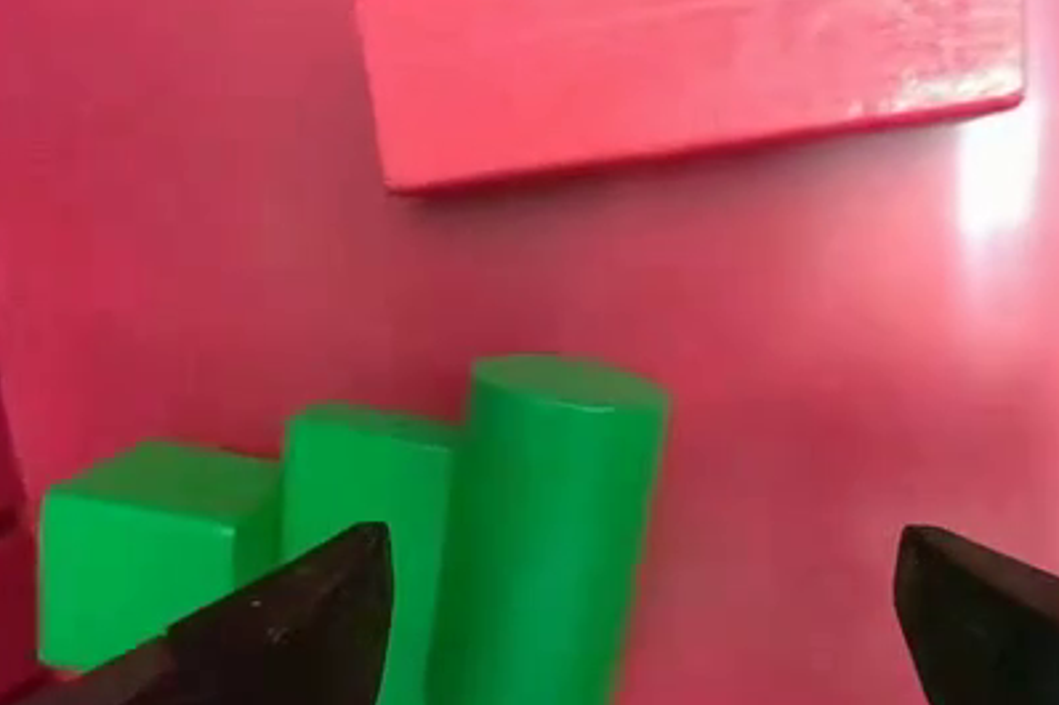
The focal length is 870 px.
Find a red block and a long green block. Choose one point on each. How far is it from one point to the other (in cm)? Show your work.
Red block: at (701, 41), depth ≈ 12.1 cm
Long green block: at (557, 458), depth ≈ 11.4 cm
Difference across the image ≈ 6.2 cm
Depth difference = 12.1 − 11.4 = 0.7 cm
Total distance = √(difference across the image² + depth difference²) = √(6.2² + 0.7²) = 6.2 cm
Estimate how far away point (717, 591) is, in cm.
15.6
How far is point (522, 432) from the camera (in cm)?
11.5
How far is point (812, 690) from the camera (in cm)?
15.8
